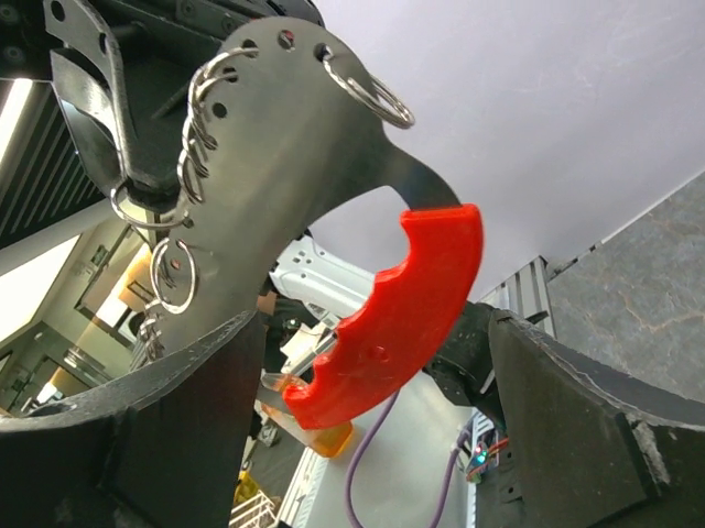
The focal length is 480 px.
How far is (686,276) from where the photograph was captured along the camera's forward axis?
44.7 centimetres

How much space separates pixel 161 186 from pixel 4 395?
5.675 meters

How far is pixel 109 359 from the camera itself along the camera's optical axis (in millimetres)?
5052

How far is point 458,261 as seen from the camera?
0.130 m

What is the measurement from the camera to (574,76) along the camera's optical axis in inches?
23.97

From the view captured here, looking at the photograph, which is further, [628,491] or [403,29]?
[403,29]

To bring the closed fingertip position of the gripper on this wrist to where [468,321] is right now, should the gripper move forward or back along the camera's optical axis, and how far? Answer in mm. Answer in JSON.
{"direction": "forward", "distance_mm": 297}

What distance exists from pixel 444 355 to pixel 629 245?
0.995ft

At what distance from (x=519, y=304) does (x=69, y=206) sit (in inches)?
189.20

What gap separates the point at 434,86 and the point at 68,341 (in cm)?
524.7

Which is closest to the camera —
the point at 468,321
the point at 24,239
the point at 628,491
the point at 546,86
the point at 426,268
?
the point at 628,491

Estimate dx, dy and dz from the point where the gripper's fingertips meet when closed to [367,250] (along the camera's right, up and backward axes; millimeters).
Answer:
(19, 41, -671)

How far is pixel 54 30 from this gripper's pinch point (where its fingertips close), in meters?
0.183

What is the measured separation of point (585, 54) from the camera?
59.4 centimetres

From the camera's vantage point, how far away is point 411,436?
660 mm

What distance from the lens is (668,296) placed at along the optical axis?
0.449 metres

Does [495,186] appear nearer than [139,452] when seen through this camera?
No

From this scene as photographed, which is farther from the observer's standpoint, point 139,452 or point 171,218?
point 171,218

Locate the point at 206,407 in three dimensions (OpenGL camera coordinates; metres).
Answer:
(-0.030, -0.029, -0.099)

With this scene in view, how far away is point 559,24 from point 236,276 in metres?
0.613

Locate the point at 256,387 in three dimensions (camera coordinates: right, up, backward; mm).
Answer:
(-27, -35, -135)

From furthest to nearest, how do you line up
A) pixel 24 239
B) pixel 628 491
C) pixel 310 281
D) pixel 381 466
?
1. pixel 24 239
2. pixel 381 466
3. pixel 310 281
4. pixel 628 491

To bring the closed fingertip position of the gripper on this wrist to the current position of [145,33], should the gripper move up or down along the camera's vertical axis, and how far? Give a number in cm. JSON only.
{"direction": "up", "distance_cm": 11.1}

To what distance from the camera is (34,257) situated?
4244 millimetres

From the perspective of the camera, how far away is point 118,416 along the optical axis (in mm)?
72

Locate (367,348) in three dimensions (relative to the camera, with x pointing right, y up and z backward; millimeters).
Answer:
(5, -26, -145)

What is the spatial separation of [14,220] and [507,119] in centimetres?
445.4
